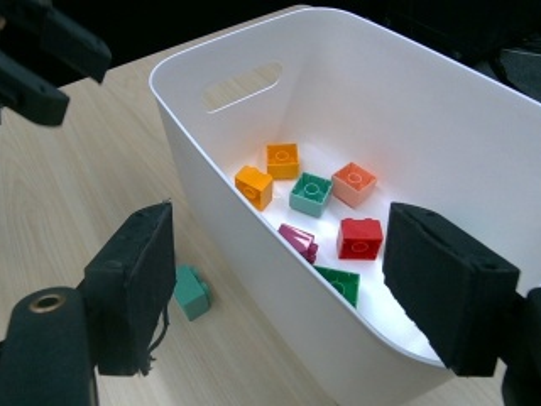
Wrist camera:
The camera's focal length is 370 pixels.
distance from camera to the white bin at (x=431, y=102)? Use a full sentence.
Along the camera's viewing axis, the white bin at (x=431, y=102) is 0.281 meters out.
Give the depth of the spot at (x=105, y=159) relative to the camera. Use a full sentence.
The distance from the camera to the spot at (x=105, y=159) is 0.404 meters.
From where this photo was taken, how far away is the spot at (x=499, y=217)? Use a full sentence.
As far as I can tell, the spot at (x=499, y=217) is 0.273 meters from the camera.
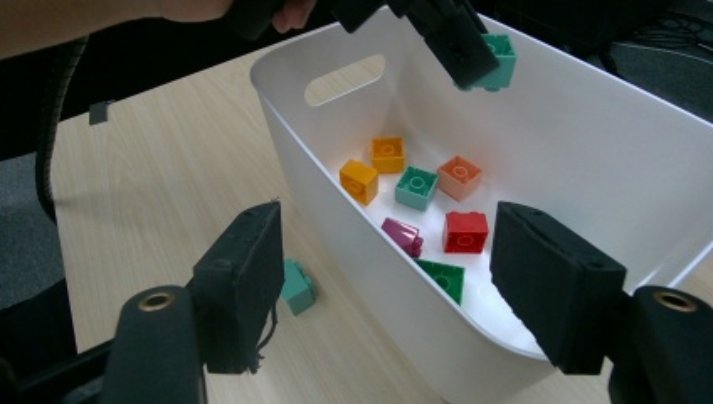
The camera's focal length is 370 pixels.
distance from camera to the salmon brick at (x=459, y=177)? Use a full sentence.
Along the camera's viewing axis, the salmon brick at (x=459, y=177) is 0.337 meters out.
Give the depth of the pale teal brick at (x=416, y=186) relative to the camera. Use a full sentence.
The distance from the camera to the pale teal brick at (x=416, y=186) is 0.345 meters.
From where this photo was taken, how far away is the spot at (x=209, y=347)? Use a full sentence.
As far as I can tell, the spot at (x=209, y=347) is 0.073 meters from the camera.
